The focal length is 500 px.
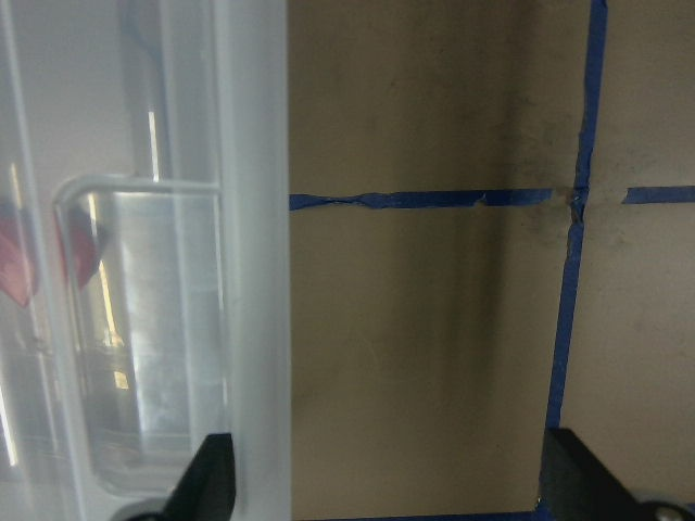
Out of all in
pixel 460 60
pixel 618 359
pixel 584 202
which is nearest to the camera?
pixel 460 60

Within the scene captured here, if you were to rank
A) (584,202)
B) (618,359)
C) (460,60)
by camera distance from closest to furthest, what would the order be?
(460,60)
(584,202)
(618,359)

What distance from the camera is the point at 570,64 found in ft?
0.94

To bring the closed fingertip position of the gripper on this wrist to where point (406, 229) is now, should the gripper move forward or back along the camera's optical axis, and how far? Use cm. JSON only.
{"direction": "forward", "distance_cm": 15.0}

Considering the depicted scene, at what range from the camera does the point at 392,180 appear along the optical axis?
301 mm

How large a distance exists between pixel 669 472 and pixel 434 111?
1.039ft

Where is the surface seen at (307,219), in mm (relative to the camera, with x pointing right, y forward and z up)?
(-28, 305, 23)

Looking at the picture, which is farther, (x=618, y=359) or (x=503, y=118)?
(x=618, y=359)

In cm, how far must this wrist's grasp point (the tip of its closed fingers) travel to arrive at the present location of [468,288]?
17.8

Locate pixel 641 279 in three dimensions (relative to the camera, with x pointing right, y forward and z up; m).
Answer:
(0.186, 0.324, -0.014)

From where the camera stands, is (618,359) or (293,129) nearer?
(293,129)

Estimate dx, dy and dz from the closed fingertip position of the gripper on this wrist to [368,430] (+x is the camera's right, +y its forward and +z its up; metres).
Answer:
(-0.001, 0.188, -0.060)

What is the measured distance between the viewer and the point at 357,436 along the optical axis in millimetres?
349

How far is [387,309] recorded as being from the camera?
32.3 cm

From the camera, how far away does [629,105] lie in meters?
0.29

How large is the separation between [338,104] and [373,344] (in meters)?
0.15

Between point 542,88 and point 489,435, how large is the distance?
0.23 meters

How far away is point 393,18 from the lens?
276mm

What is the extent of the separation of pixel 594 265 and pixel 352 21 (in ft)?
0.69

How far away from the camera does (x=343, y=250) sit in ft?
1.02

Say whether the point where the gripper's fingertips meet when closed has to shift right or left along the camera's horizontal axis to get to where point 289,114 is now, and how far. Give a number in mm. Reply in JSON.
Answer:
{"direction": "left", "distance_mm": 48}

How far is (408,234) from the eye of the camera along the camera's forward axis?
310mm

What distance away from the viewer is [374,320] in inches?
12.81

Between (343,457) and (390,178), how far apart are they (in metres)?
0.20

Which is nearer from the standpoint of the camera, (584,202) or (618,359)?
(584,202)

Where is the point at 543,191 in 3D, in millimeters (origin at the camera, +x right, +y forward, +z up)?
(115, 306, 40)
